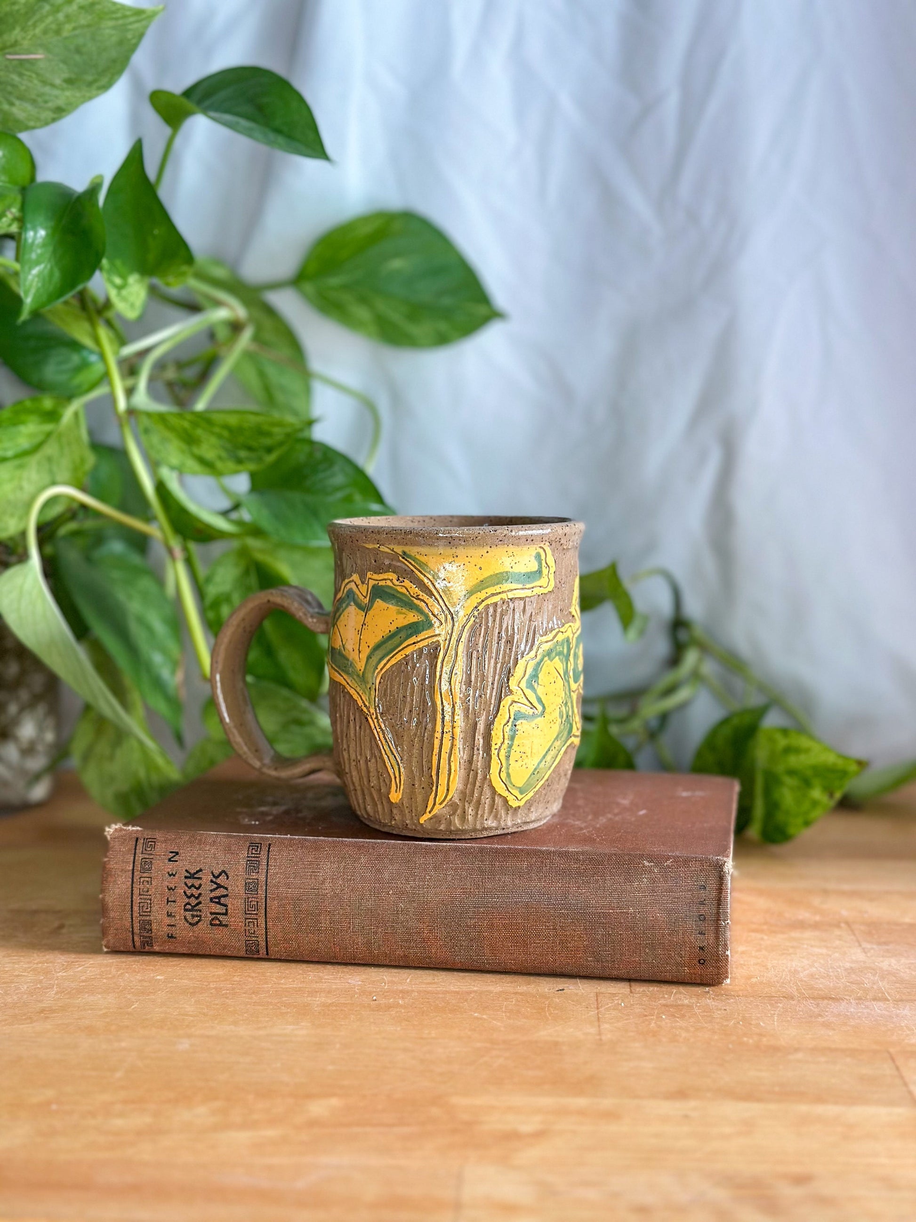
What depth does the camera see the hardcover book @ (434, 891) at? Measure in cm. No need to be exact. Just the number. 58
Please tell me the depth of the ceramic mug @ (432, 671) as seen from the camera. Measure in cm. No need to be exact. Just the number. 58
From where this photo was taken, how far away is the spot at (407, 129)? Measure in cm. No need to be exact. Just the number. 79
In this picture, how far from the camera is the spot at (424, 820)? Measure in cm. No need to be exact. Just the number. 59
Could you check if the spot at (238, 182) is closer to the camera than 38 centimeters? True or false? False
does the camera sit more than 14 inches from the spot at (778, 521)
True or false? True
